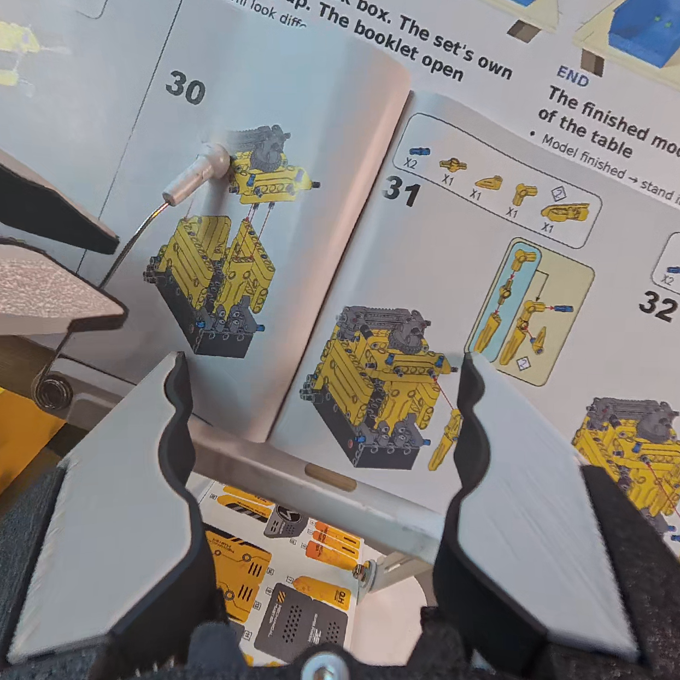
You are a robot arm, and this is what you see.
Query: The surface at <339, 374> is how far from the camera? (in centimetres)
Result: Approximately 14.8 centimeters.
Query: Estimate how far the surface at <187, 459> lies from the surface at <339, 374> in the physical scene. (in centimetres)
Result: Approximately 6.1 centimeters.
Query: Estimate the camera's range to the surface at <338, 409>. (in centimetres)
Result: Approximately 14.7 centimeters.
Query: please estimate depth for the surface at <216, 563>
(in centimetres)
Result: Approximately 26.0 centimeters.
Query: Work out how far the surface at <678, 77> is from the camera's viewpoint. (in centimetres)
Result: Approximately 15.4 centimeters.
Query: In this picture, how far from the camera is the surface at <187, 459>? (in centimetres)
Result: Approximately 10.2 centimeters.
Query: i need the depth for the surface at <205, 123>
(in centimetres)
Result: Approximately 15.1 centimeters.
